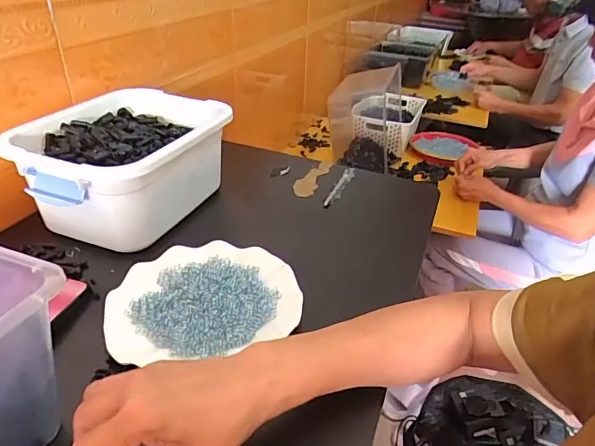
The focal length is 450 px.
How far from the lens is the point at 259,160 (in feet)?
2.45

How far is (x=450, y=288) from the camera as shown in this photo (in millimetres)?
1167

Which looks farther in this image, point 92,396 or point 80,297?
point 80,297

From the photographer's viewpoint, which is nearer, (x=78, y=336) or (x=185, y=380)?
(x=185, y=380)

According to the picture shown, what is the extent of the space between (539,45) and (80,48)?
1995 millimetres

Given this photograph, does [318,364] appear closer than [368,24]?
Yes

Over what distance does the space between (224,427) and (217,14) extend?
30.64 inches

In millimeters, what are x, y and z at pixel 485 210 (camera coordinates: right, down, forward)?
(518, -35, 1214)

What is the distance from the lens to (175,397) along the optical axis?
0.28 m

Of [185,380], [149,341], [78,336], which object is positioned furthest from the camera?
[78,336]

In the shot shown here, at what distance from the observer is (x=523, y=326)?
325 millimetres

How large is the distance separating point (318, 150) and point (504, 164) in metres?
0.52

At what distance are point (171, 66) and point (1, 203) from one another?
403 millimetres

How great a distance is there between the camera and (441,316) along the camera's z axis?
388 mm

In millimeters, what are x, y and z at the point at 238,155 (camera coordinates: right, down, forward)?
(-99, -114, 765)

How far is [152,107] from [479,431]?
0.77m

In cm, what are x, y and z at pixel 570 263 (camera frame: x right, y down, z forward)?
(61.7, 9.1, 98.9)

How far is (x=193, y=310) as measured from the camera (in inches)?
17.34

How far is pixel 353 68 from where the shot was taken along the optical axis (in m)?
1.68

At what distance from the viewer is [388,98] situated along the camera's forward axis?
56.45 inches

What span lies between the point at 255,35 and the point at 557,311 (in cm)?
97.5

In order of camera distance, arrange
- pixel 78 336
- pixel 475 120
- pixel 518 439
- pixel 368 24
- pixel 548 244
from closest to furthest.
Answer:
1. pixel 78 336
2. pixel 518 439
3. pixel 548 244
4. pixel 475 120
5. pixel 368 24

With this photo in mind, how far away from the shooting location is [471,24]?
231.6cm
